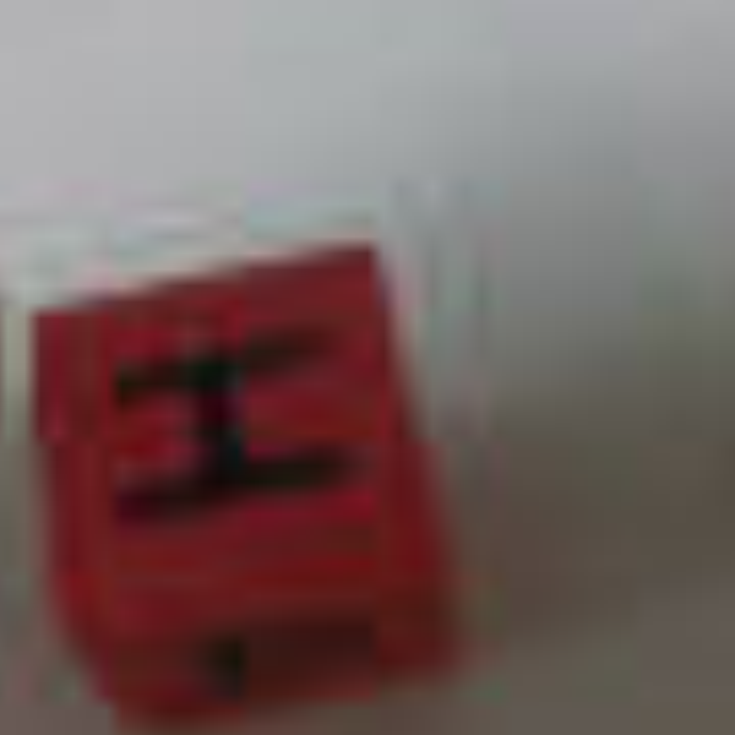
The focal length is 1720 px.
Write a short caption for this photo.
Red block with black letters
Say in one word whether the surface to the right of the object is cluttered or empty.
Empty
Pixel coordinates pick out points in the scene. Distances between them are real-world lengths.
what is distance between the spot at pixel (612, 351) and the spot at pixel (416, 612)
About 4.8 cm
Which one is more in the foreground, the spot at pixel (416, 612) or the spot at pixel (645, 383)?
The spot at pixel (416, 612)
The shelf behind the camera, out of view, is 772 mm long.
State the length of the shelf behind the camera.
772 mm
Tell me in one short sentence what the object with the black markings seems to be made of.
It looks like painted wood or plastic, though the blur makes it hard to be sure.
Need to know the nearer one: the point at pixel (236, 481) or the spot at pixel (547, 628).
The point at pixel (236, 481)
What's the length of the vector from the spot at pixel (530, 367) to the point at pixel (236, 481)?
About 5.3 cm
